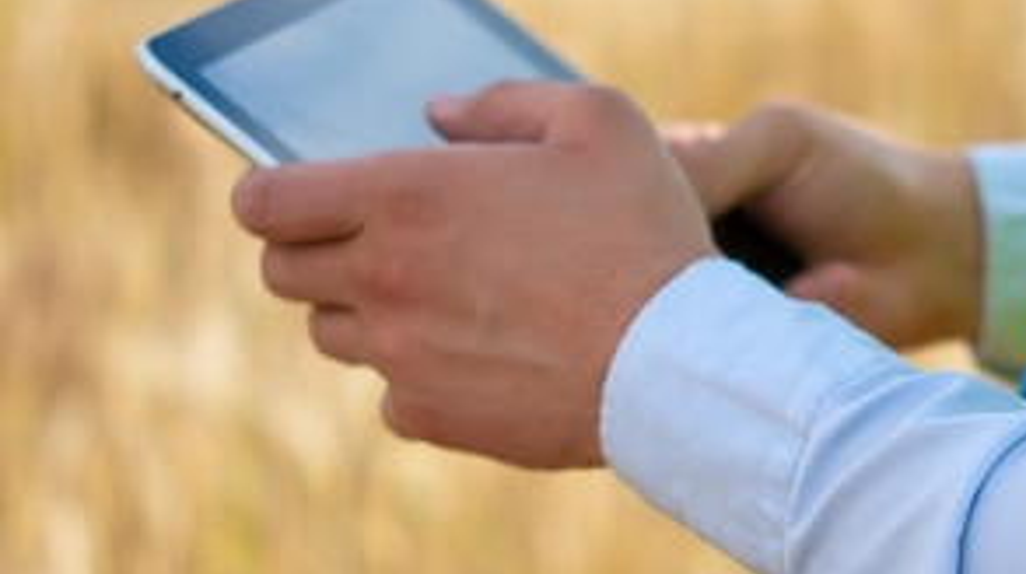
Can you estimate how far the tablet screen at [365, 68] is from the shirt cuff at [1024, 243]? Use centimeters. approx. 24 cm
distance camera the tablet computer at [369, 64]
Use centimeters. approx. 130 cm
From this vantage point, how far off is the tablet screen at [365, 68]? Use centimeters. approx. 130 cm
